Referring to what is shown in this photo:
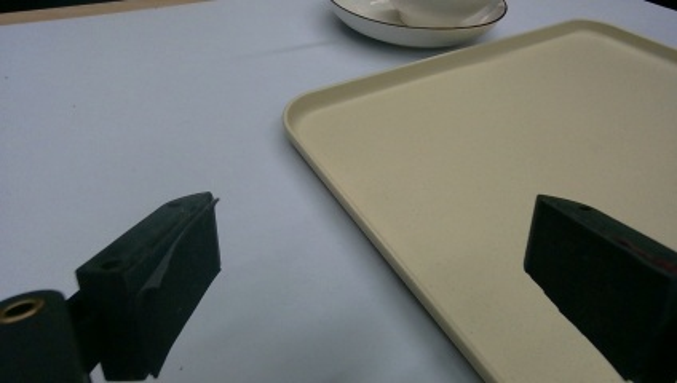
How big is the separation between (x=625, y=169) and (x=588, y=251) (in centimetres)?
20.3

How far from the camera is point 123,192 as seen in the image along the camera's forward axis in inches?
7.52

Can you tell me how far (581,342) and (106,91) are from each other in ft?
1.07

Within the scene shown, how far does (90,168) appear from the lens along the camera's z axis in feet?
0.66

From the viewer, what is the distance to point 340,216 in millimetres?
188

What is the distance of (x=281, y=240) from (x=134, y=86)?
18.5cm

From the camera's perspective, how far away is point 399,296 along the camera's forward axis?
0.517 feet

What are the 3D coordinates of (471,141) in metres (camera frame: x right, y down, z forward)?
(0.090, -0.034, 0.234)

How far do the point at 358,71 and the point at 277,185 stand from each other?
14.9cm

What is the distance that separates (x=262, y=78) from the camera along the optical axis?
280mm

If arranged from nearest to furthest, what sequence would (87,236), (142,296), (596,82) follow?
1. (142,296)
2. (87,236)
3. (596,82)

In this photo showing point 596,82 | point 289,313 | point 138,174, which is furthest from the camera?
point 596,82

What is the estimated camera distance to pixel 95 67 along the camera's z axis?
0.28m

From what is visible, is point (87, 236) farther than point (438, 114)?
No

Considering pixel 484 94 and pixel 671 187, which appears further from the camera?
pixel 484 94

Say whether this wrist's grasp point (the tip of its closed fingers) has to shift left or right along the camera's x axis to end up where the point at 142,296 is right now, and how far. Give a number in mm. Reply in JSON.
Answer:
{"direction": "left", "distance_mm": 44}

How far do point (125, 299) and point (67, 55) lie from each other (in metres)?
0.32

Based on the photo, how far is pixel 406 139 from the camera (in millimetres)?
231

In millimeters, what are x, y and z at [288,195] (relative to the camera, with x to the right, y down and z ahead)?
(-29, 2, 196)

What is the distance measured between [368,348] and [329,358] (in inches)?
0.63

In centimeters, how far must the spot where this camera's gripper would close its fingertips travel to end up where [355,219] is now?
6.2

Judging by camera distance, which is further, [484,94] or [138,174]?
[484,94]

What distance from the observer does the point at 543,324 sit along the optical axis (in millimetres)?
151

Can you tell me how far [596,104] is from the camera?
0.28 metres

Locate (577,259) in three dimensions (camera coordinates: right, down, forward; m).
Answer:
(0.054, 0.015, 0.078)

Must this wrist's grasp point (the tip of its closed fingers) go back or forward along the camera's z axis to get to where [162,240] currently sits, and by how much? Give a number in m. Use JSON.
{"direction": "back", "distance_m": 0.045}

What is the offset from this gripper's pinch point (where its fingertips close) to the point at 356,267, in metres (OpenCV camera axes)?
(-0.001, 0.029, 0.053)
